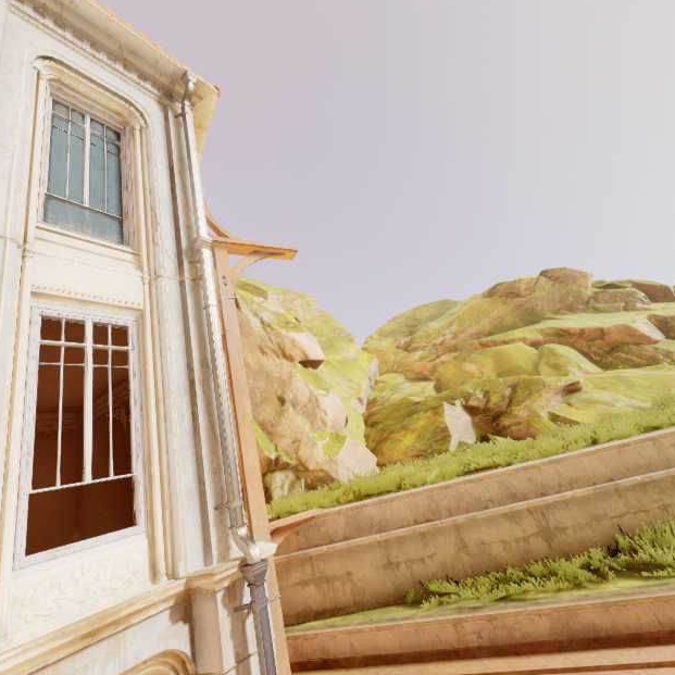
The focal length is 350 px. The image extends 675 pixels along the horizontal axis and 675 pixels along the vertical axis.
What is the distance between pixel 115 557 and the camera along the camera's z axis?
3648 millimetres

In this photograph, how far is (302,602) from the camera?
19.7ft

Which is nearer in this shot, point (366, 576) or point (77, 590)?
point (77, 590)

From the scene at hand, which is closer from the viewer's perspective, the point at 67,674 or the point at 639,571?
the point at 67,674

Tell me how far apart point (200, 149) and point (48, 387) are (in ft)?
21.5

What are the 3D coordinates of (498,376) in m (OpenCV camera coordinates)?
(6.29, 1.52, 13.72)

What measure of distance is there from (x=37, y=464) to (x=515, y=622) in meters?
11.3

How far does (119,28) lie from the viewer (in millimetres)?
5725

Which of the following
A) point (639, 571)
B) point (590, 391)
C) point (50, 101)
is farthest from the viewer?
point (590, 391)

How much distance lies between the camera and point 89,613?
3226mm

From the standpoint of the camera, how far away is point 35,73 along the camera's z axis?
4.92m

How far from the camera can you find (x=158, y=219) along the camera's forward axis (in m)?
5.43

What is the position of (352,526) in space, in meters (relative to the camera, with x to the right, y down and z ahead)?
(0.26, 3.37, 6.22)

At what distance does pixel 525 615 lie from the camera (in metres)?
4.64

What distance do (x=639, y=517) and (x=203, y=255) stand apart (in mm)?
7972

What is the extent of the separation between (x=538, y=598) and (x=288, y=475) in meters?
5.66

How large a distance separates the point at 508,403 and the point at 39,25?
1247 cm

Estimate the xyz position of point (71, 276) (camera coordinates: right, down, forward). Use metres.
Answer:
(-3.32, -0.76, 4.29)

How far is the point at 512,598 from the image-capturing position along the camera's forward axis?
503 centimetres

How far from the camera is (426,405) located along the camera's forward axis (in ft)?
37.0

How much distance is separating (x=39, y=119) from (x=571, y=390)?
12.7 meters

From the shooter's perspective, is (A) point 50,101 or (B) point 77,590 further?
(A) point 50,101

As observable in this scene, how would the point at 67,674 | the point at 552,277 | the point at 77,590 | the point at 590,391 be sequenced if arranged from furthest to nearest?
the point at 552,277
the point at 590,391
the point at 77,590
the point at 67,674
